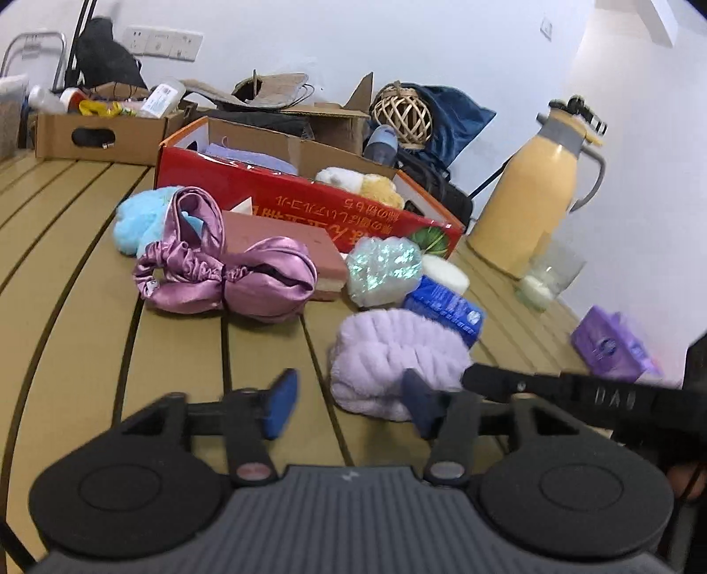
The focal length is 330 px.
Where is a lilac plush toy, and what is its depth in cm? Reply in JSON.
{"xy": [379, 343], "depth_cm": 18.1}
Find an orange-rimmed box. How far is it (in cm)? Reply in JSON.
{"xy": [281, 196], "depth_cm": 28.6}
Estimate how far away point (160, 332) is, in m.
0.172
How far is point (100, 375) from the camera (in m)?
0.132
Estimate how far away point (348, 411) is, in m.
0.185
